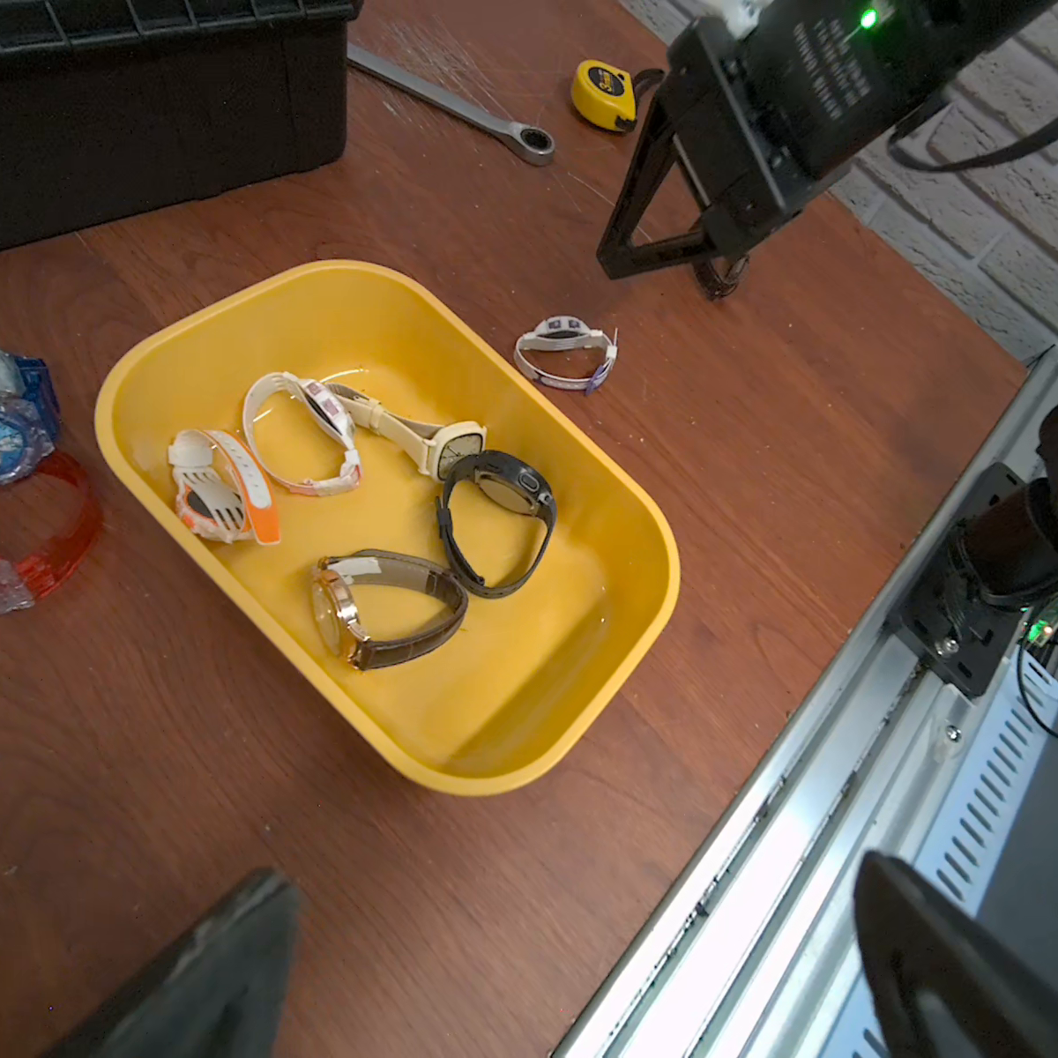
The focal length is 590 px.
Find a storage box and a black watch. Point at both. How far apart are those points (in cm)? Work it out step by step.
Storage box: at (474, 714), depth ≈ 28.8 cm
Black watch: at (503, 475), depth ≈ 30.5 cm
Difference in the image plane ≈ 11.1 cm
Depth difference = 30.5 - 28.8 = 1.7 cm
Total distance = sqrt(difference in the image plane^2 + depth difference^2) = sqrt(11.1^2 + 1.7^2) = 11.2 cm
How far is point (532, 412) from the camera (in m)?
0.31
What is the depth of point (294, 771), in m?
0.26
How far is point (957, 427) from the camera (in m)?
0.49
